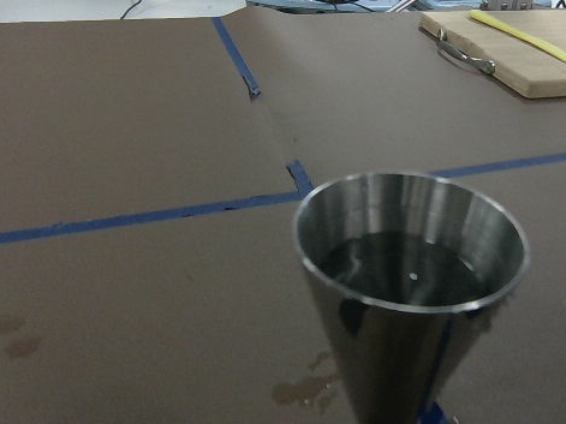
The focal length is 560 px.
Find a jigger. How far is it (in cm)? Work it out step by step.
Position in the image: (412, 257)
Edge pixels: (323, 327), (529, 254)
Size in the image = sqrt((529 - 323)^2 + (327 - 254)^2) = 219 px
True size: about 5.5 cm
Depth = focal length * true size / size in the image = 560 * 5.5 / 219 = 14.1 cm
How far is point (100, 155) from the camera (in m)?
0.36
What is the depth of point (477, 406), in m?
0.22
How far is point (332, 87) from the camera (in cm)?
49.5
